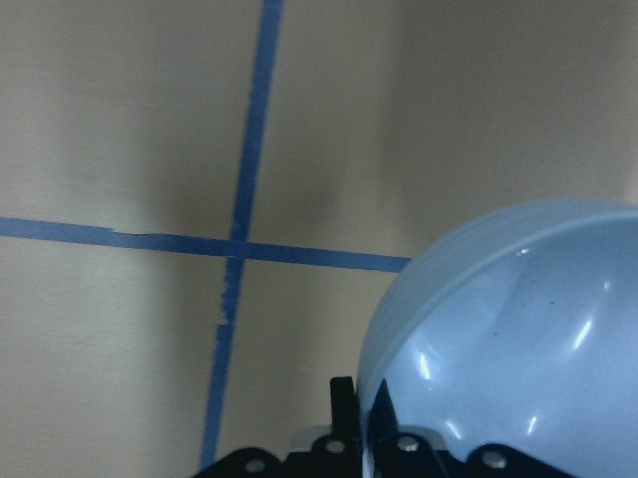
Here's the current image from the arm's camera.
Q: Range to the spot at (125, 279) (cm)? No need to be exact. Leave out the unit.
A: 25
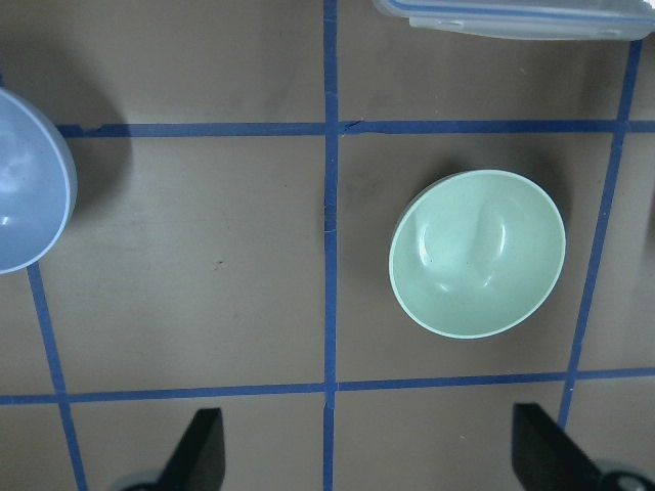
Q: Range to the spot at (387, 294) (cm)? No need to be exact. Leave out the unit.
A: 43
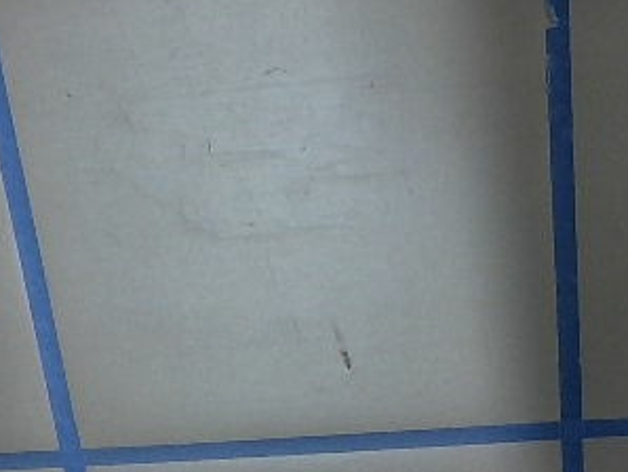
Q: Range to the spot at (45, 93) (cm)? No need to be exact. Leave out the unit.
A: 43
